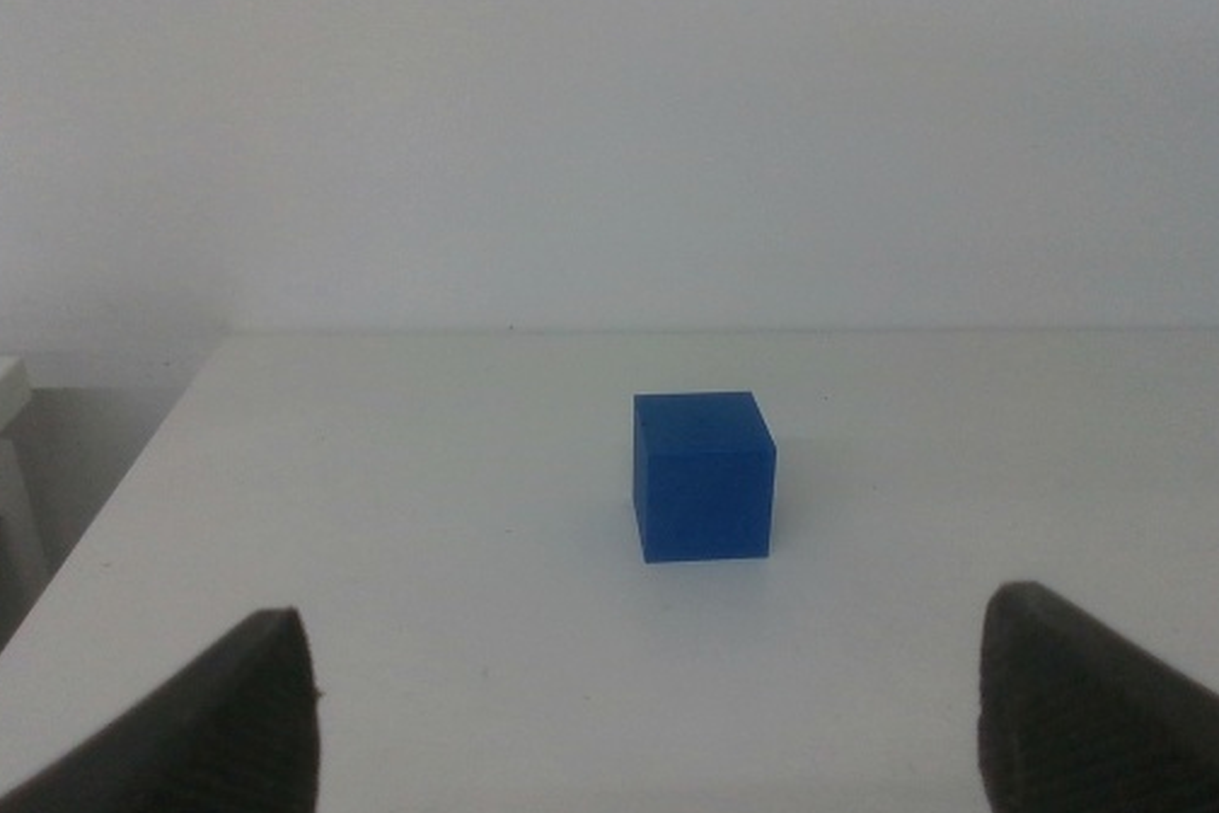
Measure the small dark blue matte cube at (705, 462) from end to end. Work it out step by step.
Physical size ~ 6.8 cm
Edges: (705, 393), (705, 560)
Size in the image = 560 - 393 = 167 px
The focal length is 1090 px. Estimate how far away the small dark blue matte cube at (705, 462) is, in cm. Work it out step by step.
Depth = focal length * physical size / size in the image = 1090 * 6.8 / 167 = 44.4 cm
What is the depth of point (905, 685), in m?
0.373
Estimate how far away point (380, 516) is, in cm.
47.1
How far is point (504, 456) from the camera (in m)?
0.517
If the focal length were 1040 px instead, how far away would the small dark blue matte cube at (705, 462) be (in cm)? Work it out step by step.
Depth = focal length * physical size / size in the image = 1040 * 6.8 / 167 = 42.3 cm
